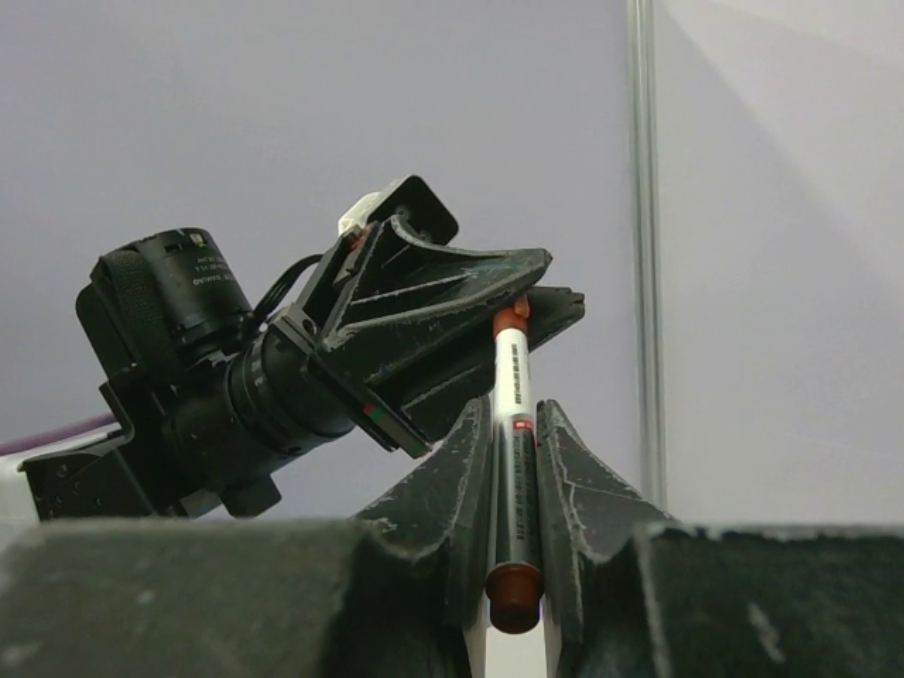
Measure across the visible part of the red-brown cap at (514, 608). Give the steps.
Actual span ≈ 1.1 cm
Opposite edges: (514, 564), (514, 633)
Span in pixels = 633 − 564 = 69 px
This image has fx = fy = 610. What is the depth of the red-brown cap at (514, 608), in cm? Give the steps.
Distance from the camera = focal length × actual span ÷ span in pixels = 610 × 1.1 ÷ 69 = 9.7 cm
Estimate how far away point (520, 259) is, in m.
0.20
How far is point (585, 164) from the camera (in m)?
0.90
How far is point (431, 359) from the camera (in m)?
0.22
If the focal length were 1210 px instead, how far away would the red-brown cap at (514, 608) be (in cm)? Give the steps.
Distance from the camera = focal length × actual span ÷ span in pixels = 1210 × 1.1 ÷ 69 = 19.3 cm
